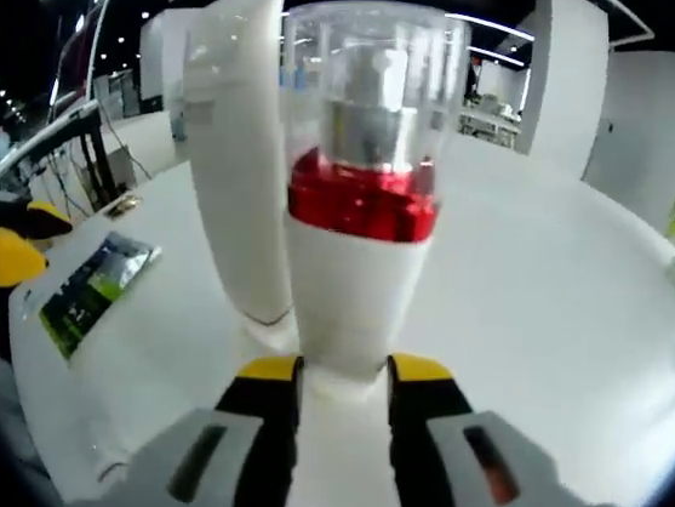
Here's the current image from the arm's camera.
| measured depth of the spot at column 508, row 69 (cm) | 312 |
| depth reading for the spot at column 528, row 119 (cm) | 172 |
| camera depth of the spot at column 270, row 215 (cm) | 10 |
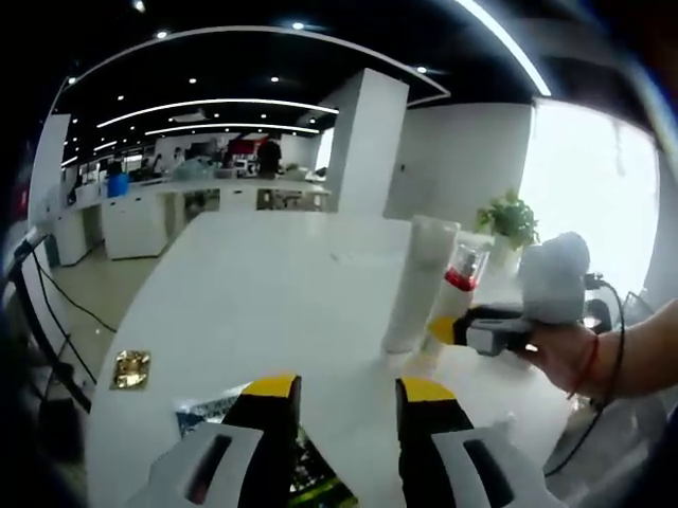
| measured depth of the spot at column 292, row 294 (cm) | 39 |
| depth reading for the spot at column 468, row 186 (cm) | 222 |
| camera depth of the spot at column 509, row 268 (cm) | 85 |
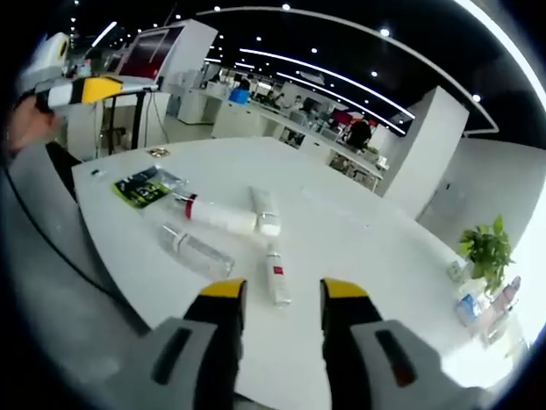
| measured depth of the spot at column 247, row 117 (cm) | 262 |
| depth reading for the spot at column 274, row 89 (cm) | 510 |
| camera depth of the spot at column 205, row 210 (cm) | 31 |
